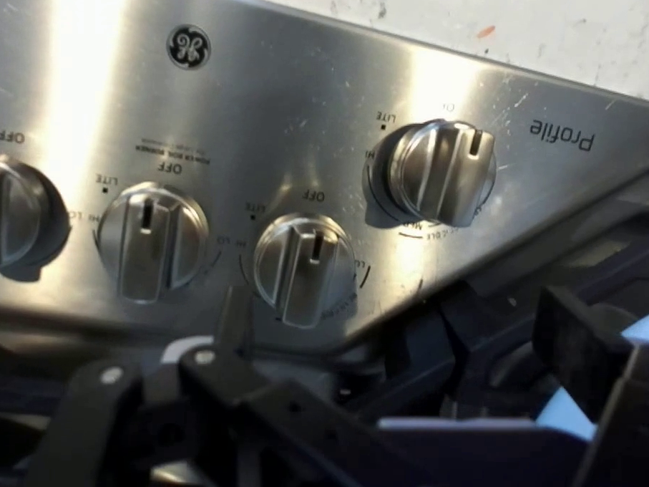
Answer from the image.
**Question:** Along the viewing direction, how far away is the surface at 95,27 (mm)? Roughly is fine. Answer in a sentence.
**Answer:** The surface at 95,27 sits 196 mm from the camera.

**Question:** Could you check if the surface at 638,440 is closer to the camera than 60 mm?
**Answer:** no

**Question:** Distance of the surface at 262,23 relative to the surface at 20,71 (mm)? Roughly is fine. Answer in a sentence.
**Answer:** The actual distance between the surface at 20,71 and the surface at 262,23 is close to 95 mm.

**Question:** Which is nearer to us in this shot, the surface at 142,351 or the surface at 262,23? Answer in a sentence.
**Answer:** Looking at the surface at 142,351 and the surface at 262,23, the camera sits closer to the surface at 262,23.

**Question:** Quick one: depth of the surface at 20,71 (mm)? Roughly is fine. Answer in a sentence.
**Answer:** The surface at 20,71 appears at a camera distance of 195 mm.

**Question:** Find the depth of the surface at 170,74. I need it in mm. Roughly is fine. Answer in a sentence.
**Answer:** The camera sees the surface at 170,74 at a depth of 206 mm.

